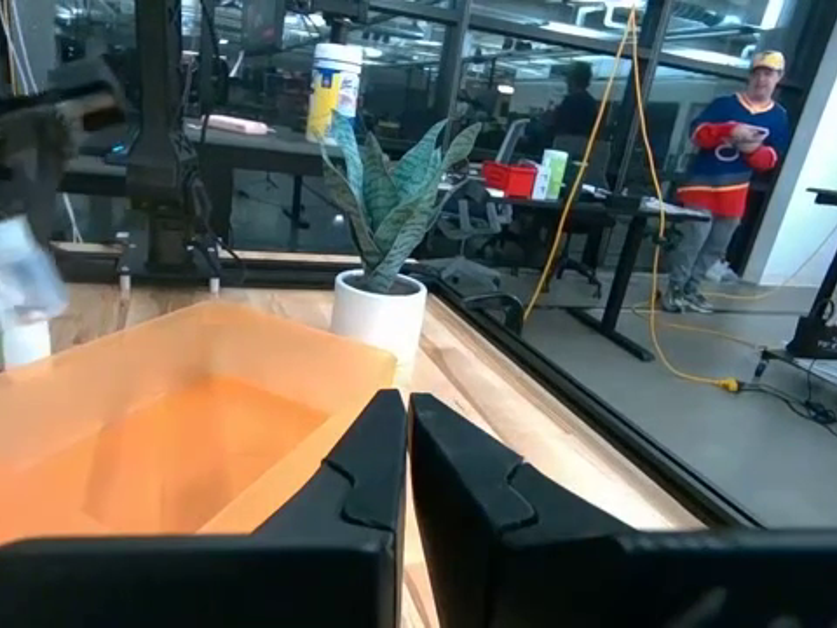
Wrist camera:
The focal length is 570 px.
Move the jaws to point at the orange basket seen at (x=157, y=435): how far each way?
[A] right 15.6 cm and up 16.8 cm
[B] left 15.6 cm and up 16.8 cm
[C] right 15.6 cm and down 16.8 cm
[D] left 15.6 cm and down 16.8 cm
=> D
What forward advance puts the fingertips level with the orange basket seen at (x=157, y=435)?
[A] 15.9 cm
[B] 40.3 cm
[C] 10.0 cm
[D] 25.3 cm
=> D
